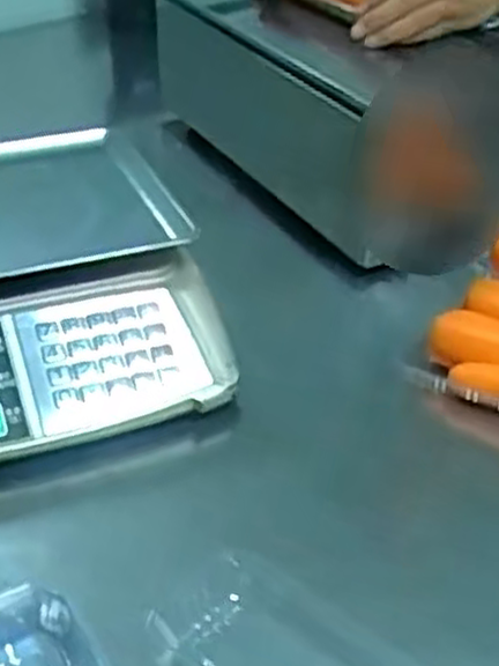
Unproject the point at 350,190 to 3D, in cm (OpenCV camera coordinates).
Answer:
(11.7, -16.6, 107.4)

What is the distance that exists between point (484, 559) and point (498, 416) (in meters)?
0.165

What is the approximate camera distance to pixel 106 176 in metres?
0.792

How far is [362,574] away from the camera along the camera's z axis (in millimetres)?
574

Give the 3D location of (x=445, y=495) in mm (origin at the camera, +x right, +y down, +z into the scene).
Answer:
(142, 119, 650)

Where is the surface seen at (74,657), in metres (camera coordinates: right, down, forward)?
(-0.087, 0.163, 0.424)

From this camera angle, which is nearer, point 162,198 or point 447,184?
point 162,198

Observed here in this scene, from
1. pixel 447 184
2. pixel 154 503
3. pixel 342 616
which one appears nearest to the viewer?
pixel 342 616

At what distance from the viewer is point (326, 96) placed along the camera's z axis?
83.7cm

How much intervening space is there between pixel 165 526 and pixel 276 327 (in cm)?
47.4

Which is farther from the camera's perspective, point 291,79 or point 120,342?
point 291,79

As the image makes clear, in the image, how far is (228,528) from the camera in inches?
23.60

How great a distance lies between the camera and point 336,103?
2.691 ft

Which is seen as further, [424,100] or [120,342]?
[424,100]

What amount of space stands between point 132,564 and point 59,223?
1.054 ft

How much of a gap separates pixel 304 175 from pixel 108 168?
0.361 metres

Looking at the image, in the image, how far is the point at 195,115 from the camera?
48.94 inches

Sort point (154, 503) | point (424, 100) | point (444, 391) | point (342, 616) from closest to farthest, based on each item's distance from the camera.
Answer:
point (342, 616), point (154, 503), point (444, 391), point (424, 100)

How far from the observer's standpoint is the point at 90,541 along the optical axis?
594 millimetres

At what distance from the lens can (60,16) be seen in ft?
4.868

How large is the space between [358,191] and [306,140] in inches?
4.01

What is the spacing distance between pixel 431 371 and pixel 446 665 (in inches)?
11.25

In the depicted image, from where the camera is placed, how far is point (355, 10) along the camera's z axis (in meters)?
0.907
